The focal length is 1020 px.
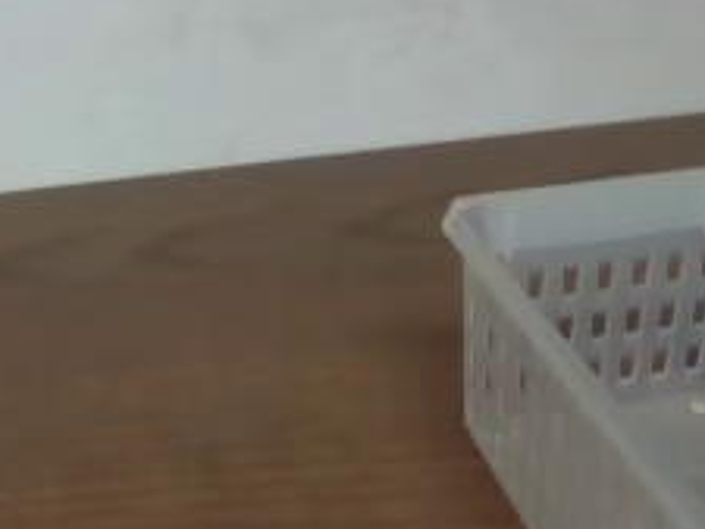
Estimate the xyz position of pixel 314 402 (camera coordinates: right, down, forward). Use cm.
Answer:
(-1.7, 5.7, 41.8)

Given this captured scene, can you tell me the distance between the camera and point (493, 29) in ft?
2.10

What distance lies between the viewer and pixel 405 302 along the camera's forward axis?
0.49 m

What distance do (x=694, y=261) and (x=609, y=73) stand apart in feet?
0.99

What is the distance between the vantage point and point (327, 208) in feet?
1.92

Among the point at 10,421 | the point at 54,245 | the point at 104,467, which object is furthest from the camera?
the point at 54,245

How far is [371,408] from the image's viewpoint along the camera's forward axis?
1.361 ft

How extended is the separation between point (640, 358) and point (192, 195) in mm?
285

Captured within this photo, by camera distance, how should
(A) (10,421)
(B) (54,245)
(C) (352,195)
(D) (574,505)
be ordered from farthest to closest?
(C) (352,195), (B) (54,245), (A) (10,421), (D) (574,505)

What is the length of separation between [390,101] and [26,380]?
0.31 metres

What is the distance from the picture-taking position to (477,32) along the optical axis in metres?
0.64

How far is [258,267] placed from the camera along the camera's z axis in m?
0.52

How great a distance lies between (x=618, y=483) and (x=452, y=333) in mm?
198

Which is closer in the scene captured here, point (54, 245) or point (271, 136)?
point (54, 245)

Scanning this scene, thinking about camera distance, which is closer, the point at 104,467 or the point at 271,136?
the point at 104,467

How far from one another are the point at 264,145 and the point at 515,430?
1.075 feet

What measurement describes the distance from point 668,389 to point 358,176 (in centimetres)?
25.3

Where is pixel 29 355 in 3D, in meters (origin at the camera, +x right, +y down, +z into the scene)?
(-0.146, 0.041, 0.444)

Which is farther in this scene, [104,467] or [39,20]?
[39,20]

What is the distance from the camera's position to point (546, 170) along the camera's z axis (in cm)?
62.9

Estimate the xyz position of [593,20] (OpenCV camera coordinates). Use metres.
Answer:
(0.141, -0.146, 0.656)

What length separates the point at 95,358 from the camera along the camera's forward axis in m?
0.44

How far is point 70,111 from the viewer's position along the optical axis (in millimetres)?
587
